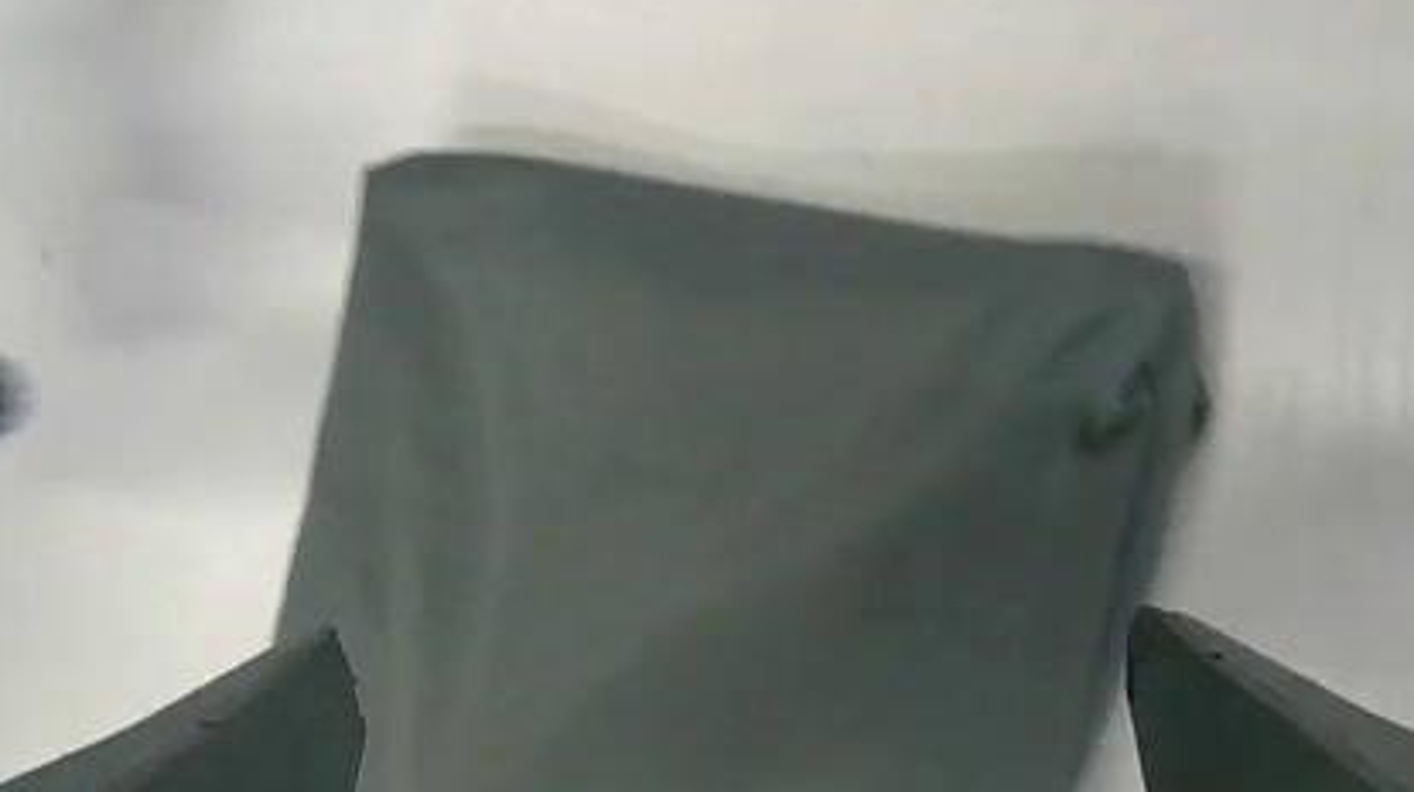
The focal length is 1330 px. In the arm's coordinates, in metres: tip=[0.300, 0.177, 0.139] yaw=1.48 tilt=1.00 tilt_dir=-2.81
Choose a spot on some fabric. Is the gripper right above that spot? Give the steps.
Fabric: at (732, 537)
Going straight down, the gripper lands at: (1099, 574)
Error right in the picture ~ -0.087 m
Error up in the picture ~ 0.005 m
Picture right, in the arm's axes = (cos(yaw), sin(yaw)) = (cos(1.48), sin(1.48)) = (0.091, 0.996)
Picture up, in the arm's axes = (-sin(yaw), cos(yaw)) = (-0.996, 0.091)
Move = error right * picture right + error up * picture up = -0.087 * (0.091, 0.996) + 0.005 * (-0.996, 0.091) = (-0.013, -0.086) m
Target = tip + move = (0.300, 0.177) + (-0.013, -0.086) = (0.287, 0.091) m
Length of the move = sqrt((-0.013)**2 + (-0.086)**2) = 0.087 m
Lined up (within 0.02 m)? 0.087 >= 0.02, so no
